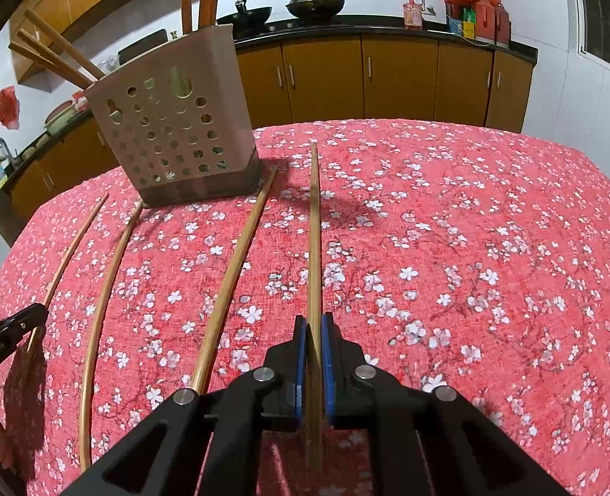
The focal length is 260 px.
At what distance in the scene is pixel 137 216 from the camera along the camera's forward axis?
219mm

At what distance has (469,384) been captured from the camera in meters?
0.092

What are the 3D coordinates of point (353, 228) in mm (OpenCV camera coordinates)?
(32, -13, 170)

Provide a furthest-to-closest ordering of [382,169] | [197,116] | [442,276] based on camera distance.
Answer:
[382,169]
[197,116]
[442,276]

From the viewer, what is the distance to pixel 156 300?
0.487 feet

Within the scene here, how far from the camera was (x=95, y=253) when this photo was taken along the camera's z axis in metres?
0.196

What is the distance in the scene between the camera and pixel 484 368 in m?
0.095

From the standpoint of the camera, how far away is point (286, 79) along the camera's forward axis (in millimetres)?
1046

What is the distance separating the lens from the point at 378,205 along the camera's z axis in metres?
0.184

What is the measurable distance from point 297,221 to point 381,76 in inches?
49.04

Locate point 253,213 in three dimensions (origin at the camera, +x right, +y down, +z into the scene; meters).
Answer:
(-0.038, -0.025, 0.190)

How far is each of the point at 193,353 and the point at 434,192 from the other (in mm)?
205

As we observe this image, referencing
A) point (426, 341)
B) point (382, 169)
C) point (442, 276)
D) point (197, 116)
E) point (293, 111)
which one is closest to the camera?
point (426, 341)

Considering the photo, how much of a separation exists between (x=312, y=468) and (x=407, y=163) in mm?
241

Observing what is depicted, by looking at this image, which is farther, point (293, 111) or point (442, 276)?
point (293, 111)

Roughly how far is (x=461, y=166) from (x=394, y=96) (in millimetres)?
1178

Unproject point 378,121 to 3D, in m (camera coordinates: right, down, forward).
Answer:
(0.092, -0.163, 0.295)

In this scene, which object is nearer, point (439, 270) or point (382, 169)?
point (439, 270)

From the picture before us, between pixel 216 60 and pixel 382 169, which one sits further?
pixel 382 169

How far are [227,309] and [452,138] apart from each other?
29.9 centimetres

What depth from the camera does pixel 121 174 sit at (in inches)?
12.09

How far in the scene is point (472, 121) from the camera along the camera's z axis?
3.834 ft

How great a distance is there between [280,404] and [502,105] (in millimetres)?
1806
